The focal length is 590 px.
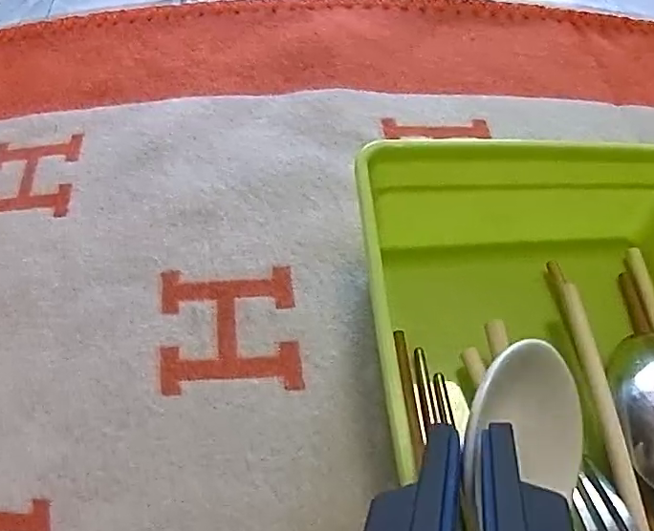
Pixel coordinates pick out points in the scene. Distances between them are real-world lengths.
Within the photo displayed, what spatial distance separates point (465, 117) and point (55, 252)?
176 mm

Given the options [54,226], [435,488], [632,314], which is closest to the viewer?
[435,488]

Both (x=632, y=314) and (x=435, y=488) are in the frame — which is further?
(x=632, y=314)

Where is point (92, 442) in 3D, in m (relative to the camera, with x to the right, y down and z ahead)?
(-0.077, 0.053, 0.170)

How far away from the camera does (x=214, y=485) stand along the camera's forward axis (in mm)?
164

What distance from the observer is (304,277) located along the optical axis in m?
0.20

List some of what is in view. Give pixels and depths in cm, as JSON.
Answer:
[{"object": "green tray", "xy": [518, 198], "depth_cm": 18.6}]

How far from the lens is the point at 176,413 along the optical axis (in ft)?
0.58

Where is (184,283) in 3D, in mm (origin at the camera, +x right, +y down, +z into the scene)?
(-50, 6, 200)

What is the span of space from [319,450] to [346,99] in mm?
147

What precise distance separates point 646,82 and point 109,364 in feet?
0.92

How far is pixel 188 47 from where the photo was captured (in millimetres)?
268

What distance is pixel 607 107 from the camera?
252mm

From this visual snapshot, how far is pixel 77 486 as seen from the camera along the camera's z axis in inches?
6.40

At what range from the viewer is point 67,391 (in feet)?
0.59

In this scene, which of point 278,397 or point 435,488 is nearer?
point 435,488

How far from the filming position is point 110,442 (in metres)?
0.17

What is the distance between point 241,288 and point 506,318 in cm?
9.0
